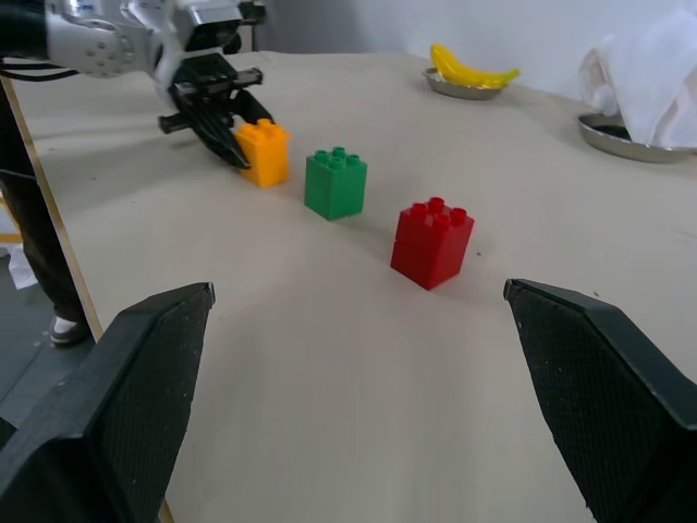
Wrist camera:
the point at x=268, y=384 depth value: 18.5 cm
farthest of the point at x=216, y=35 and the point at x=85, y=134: the point at x=85, y=134
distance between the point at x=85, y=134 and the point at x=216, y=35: 16.5 cm
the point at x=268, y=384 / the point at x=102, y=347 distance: 12.5 cm
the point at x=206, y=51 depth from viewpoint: 36.3 cm
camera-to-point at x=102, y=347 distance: 6.7 cm
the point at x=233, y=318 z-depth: 21.8 cm
